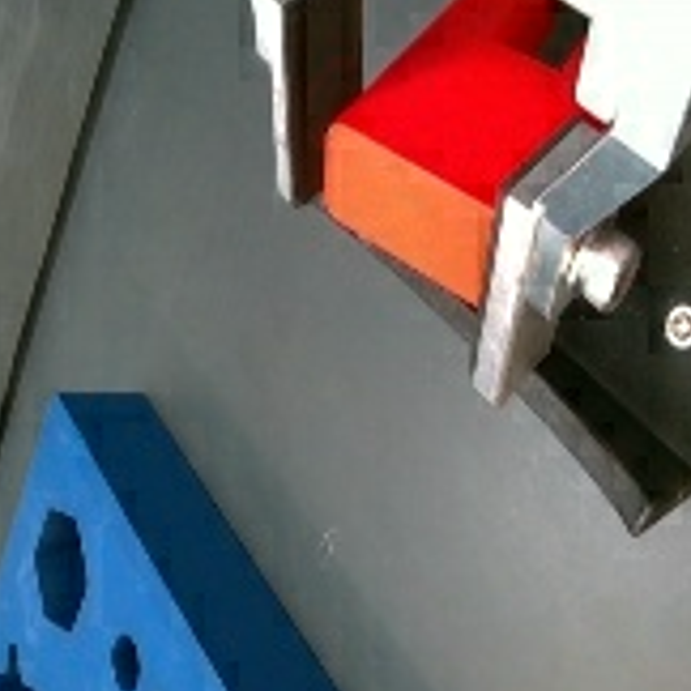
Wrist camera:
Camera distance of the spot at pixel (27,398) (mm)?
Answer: 418 mm
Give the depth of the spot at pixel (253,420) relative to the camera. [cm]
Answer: 30.6 cm
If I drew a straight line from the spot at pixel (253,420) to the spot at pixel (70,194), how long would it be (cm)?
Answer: 17.7 cm
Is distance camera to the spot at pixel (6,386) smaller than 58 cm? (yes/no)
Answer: yes
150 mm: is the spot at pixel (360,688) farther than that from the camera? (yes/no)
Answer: yes
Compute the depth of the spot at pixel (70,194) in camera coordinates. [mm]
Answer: 399 mm
